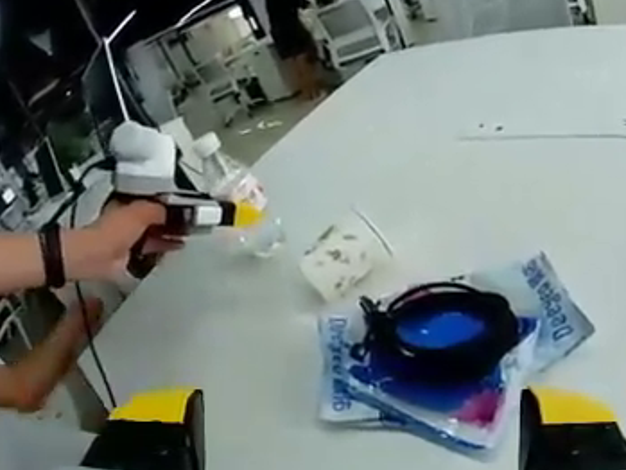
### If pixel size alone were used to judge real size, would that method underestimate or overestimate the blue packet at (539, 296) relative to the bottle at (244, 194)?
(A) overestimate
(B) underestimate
(A) overestimate

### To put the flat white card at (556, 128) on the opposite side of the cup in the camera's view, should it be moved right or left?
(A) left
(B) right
(A) left

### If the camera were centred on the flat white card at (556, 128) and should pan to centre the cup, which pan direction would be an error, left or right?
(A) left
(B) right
(B) right

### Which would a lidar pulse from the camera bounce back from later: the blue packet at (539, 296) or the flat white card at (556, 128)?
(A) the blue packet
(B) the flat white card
(B) the flat white card

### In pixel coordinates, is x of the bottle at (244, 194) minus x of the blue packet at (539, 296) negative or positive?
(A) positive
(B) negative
(B) negative

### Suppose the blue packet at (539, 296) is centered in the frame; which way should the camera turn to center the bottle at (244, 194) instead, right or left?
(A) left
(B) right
(A) left

